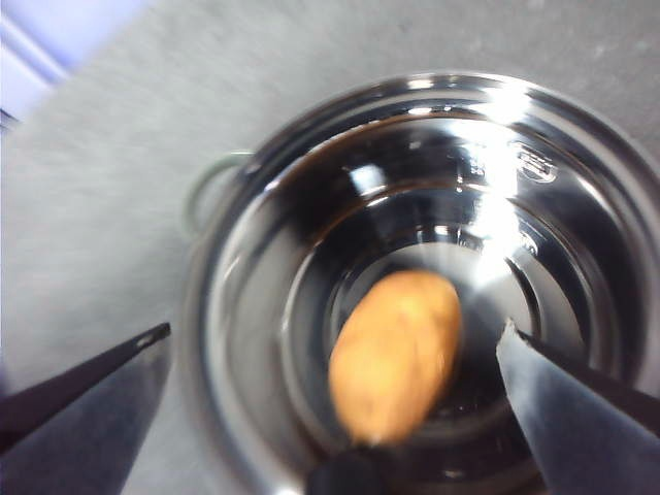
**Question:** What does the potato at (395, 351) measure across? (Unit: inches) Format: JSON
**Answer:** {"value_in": 2.4}

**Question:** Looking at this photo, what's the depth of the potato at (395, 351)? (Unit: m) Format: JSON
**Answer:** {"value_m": 0.230}

